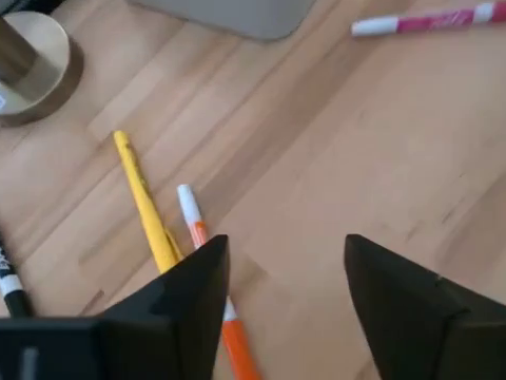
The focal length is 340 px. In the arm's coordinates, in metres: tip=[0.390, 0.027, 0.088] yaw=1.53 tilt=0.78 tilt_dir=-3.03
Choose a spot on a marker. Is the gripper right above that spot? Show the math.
Marker: at (16, 297)
Where the gripper would land: (301, 293)
Gap right in the image ~ -0.180 m
Gap up in the image ~ 0.000 m
Image right, in the arm's axes = (cos(yaw), sin(yaw)) = (cos(1.53), sin(1.53)) = (0.041, 0.999)
Image up, in the arm's axes = (-sin(yaw), cos(yaw)) = (-0.999, 0.041)
Move = gap right * image right + gap up * image up = -0.180 * (0.041, 0.999) + 0.000 * (-0.999, 0.041) = (-0.007, -0.180) m
New position = tip + move = (0.390, 0.027) + (-0.007, -0.180) = (0.383, -0.153) m
Length of the move = sqrt((-0.007)**2 + (-0.180)**2) = 0.180 m
Lined up (within 0.02 m)? 0.180 >= 0.02, so no
